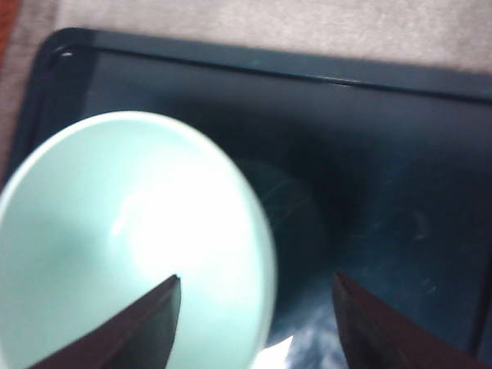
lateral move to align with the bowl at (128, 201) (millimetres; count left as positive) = +63
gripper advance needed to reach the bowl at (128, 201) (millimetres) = 66
